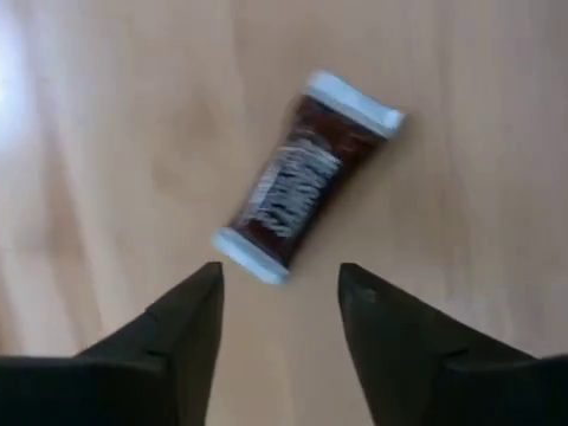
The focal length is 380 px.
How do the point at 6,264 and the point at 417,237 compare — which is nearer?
the point at 417,237

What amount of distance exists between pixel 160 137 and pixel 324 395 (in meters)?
0.127

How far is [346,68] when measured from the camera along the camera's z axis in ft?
0.443

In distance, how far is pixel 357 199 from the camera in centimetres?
14.3

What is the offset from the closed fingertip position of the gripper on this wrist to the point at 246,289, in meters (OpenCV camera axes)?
(-0.016, 0.012, 0.050)

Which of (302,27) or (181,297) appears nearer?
(181,297)

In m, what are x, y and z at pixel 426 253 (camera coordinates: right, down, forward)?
(0.050, 0.015, 0.141)

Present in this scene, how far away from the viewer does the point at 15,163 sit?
17.6 cm

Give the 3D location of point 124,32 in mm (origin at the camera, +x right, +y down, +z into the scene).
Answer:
(-65, -74, 151)

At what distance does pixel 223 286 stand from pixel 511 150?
0.102 meters

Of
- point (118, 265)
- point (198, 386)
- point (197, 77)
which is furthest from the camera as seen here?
point (118, 265)

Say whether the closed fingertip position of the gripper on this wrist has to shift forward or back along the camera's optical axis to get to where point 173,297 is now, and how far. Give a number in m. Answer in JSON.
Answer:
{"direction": "back", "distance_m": 0.031}

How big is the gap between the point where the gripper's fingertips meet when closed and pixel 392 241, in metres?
0.051

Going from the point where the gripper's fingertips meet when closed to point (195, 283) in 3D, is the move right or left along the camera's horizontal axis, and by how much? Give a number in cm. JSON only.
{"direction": "left", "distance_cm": 2.1}

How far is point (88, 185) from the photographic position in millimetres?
168

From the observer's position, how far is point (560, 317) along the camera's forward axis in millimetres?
135

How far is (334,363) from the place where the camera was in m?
0.157

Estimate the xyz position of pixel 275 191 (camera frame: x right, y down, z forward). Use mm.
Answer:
(-4, -8, 148)

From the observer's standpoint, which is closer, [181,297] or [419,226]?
[181,297]

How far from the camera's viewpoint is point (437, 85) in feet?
0.426

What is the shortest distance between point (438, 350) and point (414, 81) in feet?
0.317

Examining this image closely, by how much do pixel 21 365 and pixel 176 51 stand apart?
0.140 metres

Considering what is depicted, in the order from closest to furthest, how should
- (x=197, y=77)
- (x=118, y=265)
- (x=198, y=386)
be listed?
1. (x=198, y=386)
2. (x=197, y=77)
3. (x=118, y=265)

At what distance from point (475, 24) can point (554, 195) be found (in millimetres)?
60

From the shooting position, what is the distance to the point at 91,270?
0.580 feet

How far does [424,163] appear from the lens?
0.135 metres

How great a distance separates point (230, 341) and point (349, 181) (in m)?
0.086
